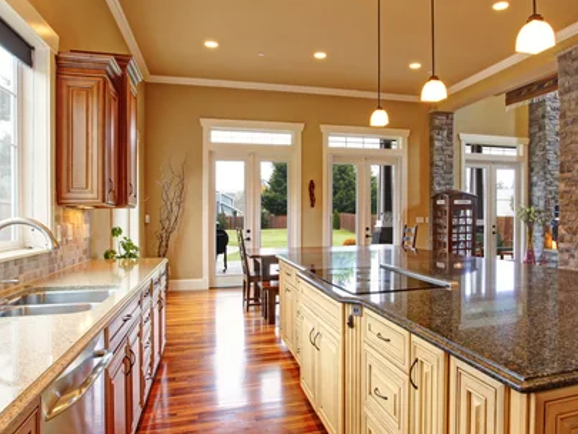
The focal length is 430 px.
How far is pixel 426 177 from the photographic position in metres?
7.61

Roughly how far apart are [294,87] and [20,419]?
666cm

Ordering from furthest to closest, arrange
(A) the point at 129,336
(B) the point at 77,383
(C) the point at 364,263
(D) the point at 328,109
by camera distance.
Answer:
(D) the point at 328,109
(C) the point at 364,263
(A) the point at 129,336
(B) the point at 77,383

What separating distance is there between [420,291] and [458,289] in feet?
0.68

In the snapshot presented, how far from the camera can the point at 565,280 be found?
219cm

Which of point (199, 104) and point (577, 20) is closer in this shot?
point (577, 20)

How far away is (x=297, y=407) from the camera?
9.32ft

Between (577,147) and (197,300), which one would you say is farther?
(197,300)

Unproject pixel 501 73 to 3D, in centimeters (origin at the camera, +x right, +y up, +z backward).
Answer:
(303, 205, -579)

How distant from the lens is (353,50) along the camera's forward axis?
555 cm

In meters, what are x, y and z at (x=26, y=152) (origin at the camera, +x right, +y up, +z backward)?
(-1.59, 0.40, -2.84)

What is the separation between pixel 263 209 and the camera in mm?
7177

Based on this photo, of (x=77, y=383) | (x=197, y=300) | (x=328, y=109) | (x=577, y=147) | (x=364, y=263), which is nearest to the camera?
(x=77, y=383)

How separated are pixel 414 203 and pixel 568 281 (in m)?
5.51

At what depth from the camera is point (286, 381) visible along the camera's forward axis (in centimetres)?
326

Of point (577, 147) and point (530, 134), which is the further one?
point (530, 134)

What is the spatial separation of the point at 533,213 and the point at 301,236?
14.9 ft

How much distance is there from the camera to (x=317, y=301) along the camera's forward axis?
8.34ft

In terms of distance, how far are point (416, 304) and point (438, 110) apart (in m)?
6.51

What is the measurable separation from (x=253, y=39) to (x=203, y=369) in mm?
3804

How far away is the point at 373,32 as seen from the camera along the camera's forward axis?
16.3 ft

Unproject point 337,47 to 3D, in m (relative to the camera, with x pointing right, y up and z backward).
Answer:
(0.64, 2.18, -5.48)

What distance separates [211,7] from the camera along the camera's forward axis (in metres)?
4.53
